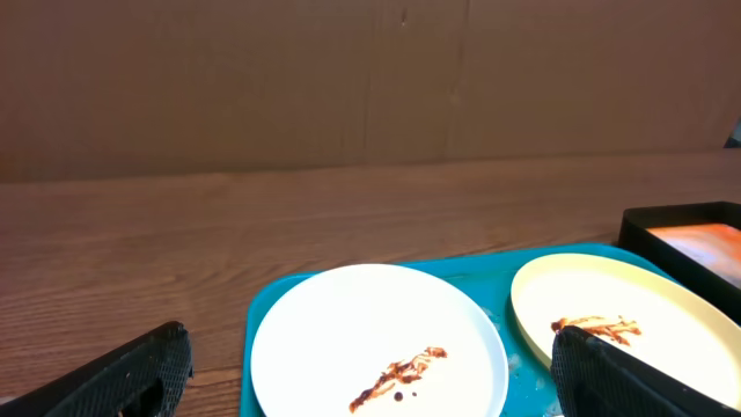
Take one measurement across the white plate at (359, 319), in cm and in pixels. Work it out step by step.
True size: about 18.6 cm
Edges: (254, 340), (500, 340)
Size in pixels = 500 - 254 = 246 px
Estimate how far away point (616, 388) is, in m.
0.07
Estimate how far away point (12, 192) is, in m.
0.51
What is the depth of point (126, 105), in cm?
51.9
